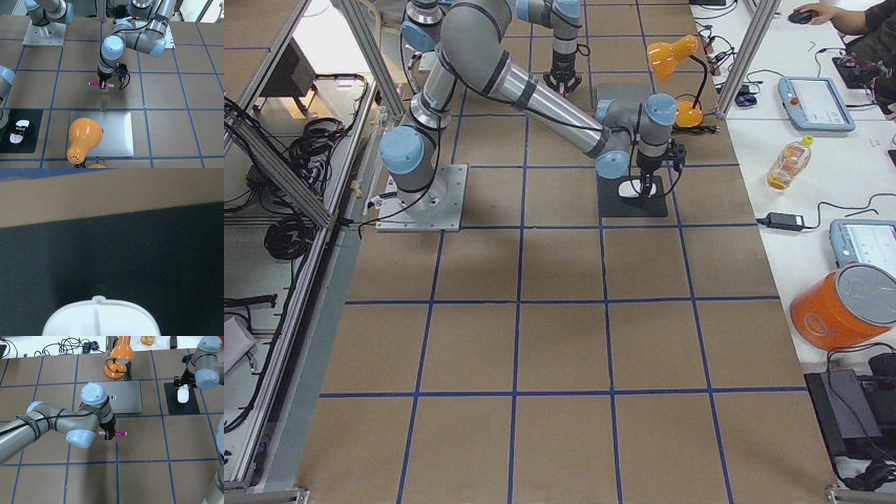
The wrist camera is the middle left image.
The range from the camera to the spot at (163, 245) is 18 centimetres.
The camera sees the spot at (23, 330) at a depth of 17 centimetres.
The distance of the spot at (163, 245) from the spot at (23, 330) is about 9 centimetres.
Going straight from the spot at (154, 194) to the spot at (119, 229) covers 3 centimetres.
